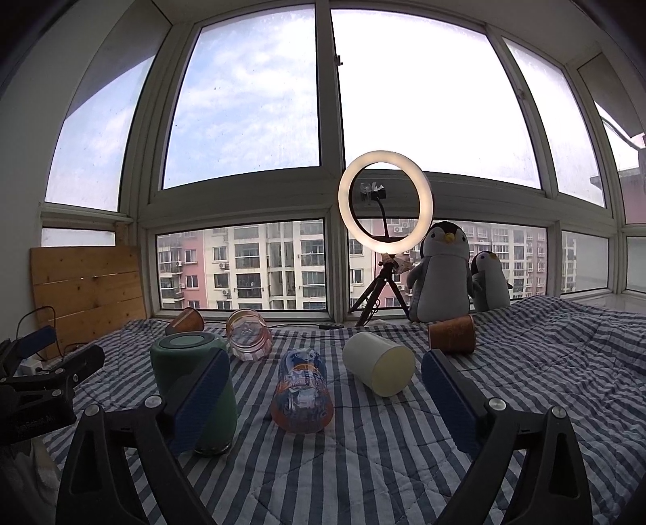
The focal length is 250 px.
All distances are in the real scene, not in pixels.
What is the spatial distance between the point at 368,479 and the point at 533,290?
103.7cm

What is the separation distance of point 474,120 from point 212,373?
1.08m

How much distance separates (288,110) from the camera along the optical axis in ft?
2.25

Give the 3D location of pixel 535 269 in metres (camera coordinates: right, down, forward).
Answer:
(0.877, -0.047, 0.749)

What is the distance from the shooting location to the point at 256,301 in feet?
2.64

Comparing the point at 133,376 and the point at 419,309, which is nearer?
the point at 133,376

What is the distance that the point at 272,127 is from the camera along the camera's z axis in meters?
0.70

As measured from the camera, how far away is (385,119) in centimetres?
69.8

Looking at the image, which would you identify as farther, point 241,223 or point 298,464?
point 241,223

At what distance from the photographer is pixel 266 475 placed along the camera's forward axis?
169mm

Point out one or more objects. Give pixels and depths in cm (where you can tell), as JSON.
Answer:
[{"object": "cream cup", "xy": [379, 368], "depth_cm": 29.7}, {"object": "blue-and-orange printed cup", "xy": [303, 389], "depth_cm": 23.6}, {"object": "tripod", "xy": [385, 210]}]

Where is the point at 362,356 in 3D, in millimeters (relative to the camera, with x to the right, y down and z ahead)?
(53, 104, 328)

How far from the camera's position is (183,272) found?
803mm

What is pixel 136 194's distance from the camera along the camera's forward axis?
69.7cm

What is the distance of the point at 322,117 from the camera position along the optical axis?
672 millimetres

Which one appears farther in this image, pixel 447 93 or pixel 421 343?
pixel 447 93

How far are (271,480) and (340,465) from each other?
6.5 centimetres

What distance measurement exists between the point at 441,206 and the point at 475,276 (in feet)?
0.79
